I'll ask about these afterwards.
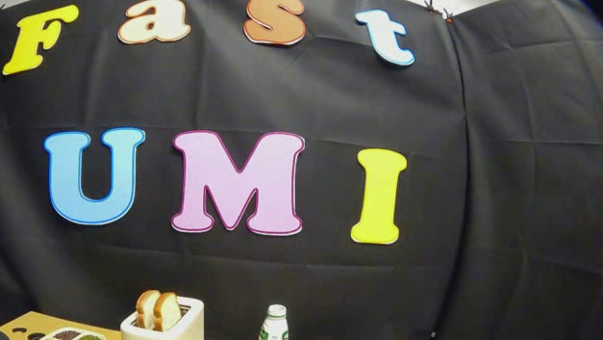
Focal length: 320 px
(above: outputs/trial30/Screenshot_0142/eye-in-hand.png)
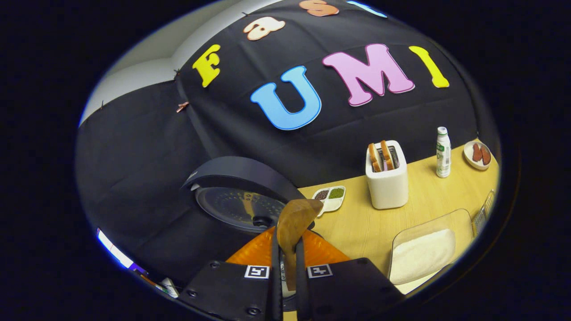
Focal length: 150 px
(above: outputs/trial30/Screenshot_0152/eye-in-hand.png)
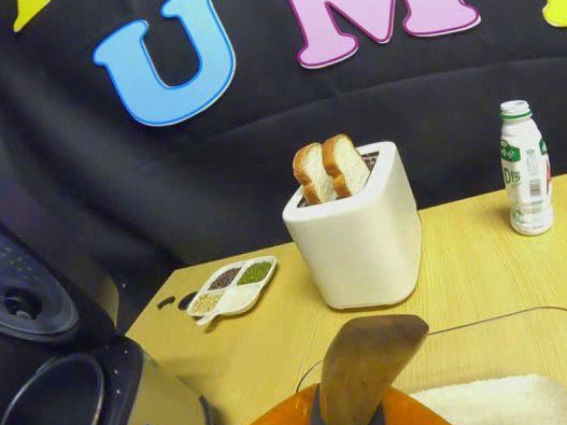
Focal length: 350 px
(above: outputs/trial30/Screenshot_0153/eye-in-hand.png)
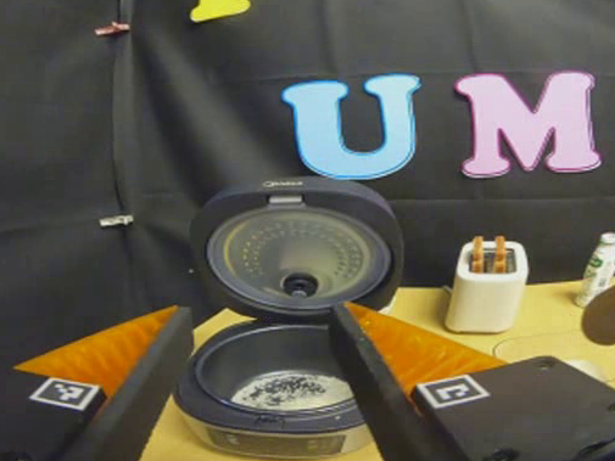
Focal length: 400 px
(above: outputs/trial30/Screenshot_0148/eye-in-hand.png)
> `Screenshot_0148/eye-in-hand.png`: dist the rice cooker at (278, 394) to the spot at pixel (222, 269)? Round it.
21cm
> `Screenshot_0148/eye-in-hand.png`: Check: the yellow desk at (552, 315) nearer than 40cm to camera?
nope
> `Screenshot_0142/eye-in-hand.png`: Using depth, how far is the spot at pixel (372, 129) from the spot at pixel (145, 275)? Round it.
85cm
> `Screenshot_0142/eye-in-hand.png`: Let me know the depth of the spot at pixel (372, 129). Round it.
97cm
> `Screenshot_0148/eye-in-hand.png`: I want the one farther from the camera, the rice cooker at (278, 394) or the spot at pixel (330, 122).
the spot at pixel (330, 122)
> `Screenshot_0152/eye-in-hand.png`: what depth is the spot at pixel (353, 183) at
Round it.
61cm
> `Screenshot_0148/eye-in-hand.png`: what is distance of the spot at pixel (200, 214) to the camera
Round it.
42cm
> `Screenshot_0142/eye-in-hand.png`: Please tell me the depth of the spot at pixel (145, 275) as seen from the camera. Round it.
73cm
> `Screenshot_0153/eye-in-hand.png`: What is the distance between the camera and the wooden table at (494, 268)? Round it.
38cm
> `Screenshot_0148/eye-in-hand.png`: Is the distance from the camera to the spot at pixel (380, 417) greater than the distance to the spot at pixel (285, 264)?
nope
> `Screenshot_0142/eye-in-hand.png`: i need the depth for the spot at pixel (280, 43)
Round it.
95cm
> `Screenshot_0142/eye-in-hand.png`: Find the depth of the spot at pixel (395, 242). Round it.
94cm
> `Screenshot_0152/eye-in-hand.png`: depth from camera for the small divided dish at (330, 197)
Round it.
57cm
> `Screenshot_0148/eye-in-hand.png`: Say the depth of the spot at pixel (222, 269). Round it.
48cm
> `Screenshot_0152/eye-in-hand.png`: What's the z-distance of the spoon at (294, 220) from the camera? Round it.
10cm
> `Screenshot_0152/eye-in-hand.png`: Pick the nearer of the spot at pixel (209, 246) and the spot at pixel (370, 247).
the spot at pixel (370, 247)
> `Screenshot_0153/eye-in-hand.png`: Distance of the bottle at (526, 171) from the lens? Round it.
36cm
